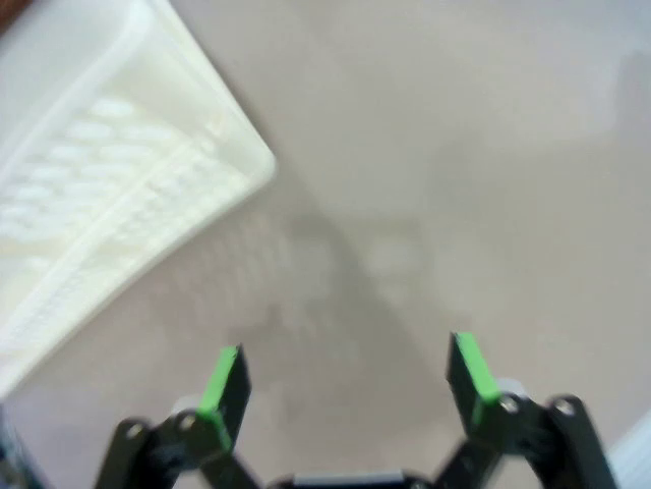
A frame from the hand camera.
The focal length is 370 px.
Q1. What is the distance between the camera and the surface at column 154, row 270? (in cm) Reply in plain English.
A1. In camera coordinates, the surface at column 154, row 270 has a depth of 24 cm.

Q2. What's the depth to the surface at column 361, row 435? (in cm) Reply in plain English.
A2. The depth of the surface at column 361, row 435 is 23 cm.

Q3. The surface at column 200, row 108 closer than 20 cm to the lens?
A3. yes

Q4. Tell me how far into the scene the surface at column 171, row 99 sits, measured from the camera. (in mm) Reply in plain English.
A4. The surface at column 171, row 99 sits 114 mm from the camera.

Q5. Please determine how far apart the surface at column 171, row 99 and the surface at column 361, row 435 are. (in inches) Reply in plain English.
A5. The distance separating the surface at column 171, row 99 and the surface at column 361, row 435 is roughly 9 in.

